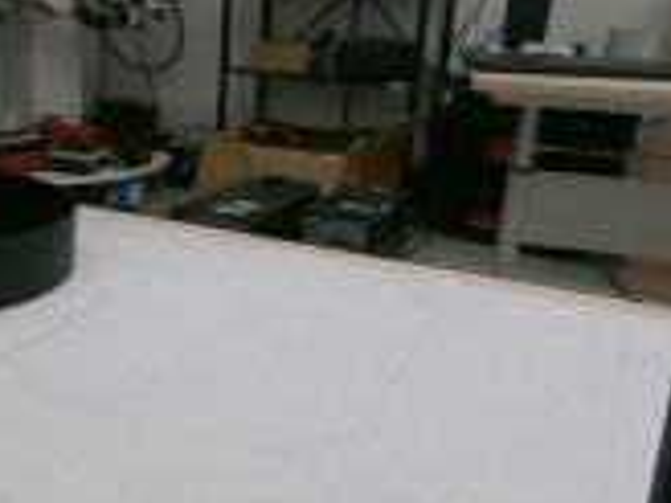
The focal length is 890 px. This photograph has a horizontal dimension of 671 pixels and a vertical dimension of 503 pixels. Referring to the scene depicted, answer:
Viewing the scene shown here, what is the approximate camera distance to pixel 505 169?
9.384 ft

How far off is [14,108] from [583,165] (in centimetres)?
185.8

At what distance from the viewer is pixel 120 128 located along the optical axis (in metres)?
3.21

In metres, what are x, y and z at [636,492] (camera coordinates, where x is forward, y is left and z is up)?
(0.273, -0.083, -0.069)

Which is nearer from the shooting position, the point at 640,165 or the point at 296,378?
the point at 296,378

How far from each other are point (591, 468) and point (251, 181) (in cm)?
169.8

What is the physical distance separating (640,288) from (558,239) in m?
0.74

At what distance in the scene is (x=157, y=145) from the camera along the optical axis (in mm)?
3311

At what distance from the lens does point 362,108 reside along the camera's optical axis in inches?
127.27

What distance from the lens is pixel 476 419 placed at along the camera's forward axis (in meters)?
0.31

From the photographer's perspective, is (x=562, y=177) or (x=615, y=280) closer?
(x=562, y=177)

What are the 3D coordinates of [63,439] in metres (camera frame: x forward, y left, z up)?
(0.258, 0.082, -0.057)

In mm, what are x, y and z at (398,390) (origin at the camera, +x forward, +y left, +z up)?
(321, -21, -49)

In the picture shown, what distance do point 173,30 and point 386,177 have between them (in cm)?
112.4

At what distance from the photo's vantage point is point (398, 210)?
197.4 cm

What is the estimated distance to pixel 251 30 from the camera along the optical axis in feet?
11.19

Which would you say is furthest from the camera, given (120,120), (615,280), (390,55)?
(120,120)

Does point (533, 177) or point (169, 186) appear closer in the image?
point (533, 177)

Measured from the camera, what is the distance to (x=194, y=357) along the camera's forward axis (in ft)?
1.07

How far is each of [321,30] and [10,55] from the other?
44.16 inches

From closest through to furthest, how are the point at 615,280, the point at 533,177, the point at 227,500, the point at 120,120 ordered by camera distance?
the point at 227,500 < the point at 533,177 < the point at 615,280 < the point at 120,120

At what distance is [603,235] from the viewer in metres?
1.90

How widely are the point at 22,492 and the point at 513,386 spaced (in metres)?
0.18
